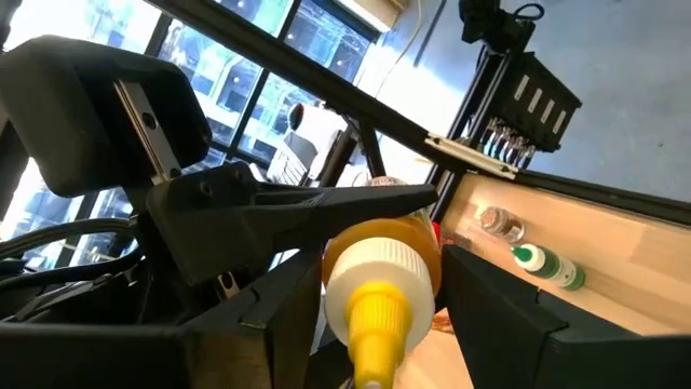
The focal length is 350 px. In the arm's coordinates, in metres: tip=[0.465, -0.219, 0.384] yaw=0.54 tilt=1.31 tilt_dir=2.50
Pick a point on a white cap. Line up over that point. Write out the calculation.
White cap: at (380, 259)
Where the gripper would land: (381, 258)
Gap right in the picture ≈ 0.019 m
Gap up in the picture ≈ -0.017 m
Picture right, in the arm's axes = (cos(yaw), sin(yaw)) = (cos(0.54), sin(0.54)) = (0.858, 0.514)
Picture up, in the arm's axes = (-sin(yaw), cos(yaw)) = (-0.514, 0.858)
Move = gap right · picture right + gap up · picture up = 0.019 · (0.858, 0.514) + (-0.017) · (-0.514, 0.858) = (0.025, -0.005) m
Target = tip + move = (0.465, -0.219) + (0.025, -0.005) = (0.490, -0.224) m
Distance to move = √(0.025² + (-0.005)²) = 0.025 m
Lined up before moving (within 0.02 m)? 0.025 ≥ 0.02, so no
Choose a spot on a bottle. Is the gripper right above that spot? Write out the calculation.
Bottle: at (536, 258)
Where the gripper would land: (381, 258)
Gap right in the picture ≈ -0.074 m, ignoring height (the point only appears right of the landing spot because of the viewpoint)
Gap up in the picture ≈ 0.148 m
Picture right, in the arm's axes = (cos(yaw), sin(yaw)) = (cos(0.54), sin(0.54)) = (0.858, 0.514)
Picture up, in the arm's axes = (-sin(yaw), cos(yaw)) = (-0.514, 0.858)
Move = gap right · picture right + gap up · picture up = -0.074 · (0.858, 0.514) + 0.148 · (-0.514, 0.858) = (-0.140, 0.089) m
Target = tip + move = (0.465, -0.219) + (-0.140, 0.089) = (0.325, -0.130) m
Distance to move = √((-0.140)² + 0.089²) = 0.166 m
Lined up (within 0.02 m)? 0.166 ≥ 0.02, so no
